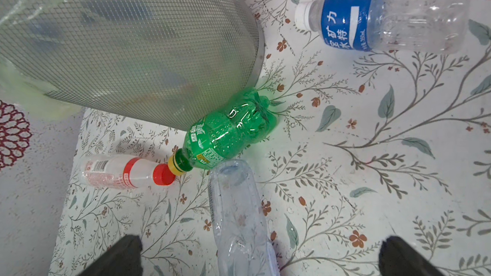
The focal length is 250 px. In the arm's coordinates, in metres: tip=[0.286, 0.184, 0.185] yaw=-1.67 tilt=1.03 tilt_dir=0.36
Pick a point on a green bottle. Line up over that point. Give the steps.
Green bottle: at (239, 125)
Where the gripper would land: (379, 239)
Offset right in the image ≈ -0.123 m
Offset up in the image ≈ 0.110 m
Image right, in the arm's axes = (cos(yaw), sin(yaw)) = (cos(-1.67), sin(-1.67)) = (-0.099, -0.995)
Image up, in the arm's axes = (-sin(yaw), cos(yaw)) = (0.995, -0.099)
Move = offset right × image right + offset up × image up = -0.123 × (-0.099, -0.995) + 0.110 × (0.995, -0.099) = (0.122, 0.111) m
Target = tip + move = (0.286, 0.184) + (0.122, 0.111) = (0.408, 0.295) m
Length of the move = √(0.122² + 0.111²) = 0.165 m
Lined up already (within 0.02 m)? 0.165 ≥ 0.02, so no
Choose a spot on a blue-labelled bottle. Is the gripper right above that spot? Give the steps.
Blue-labelled bottle: at (398, 13)
Where the gripper would land: (379, 239)
Offset right in the image ≈ 0.057 m
Offset up in the image ≈ 0.172 m
Image right, in the arm's axes = (cos(yaw), sin(yaw)) = (cos(-1.67), sin(-1.67)) = (-0.099, -0.995)
Image up, in the arm's axes = (-sin(yaw), cos(yaw)) = (0.995, -0.099)
Move = offset right × image right + offset up × image up = 0.057 × (-0.099, -0.995) + 0.172 × (0.995, -0.099) = (0.165, -0.074) m
Target = tip + move = (0.286, 0.184) + (0.165, -0.074) = (0.451, 0.110) m
Length of the move = √(0.165² + (-0.074)²) = 0.181 m
Lined up (within 0.02 m)? 0.181 ≥ 0.02, so no
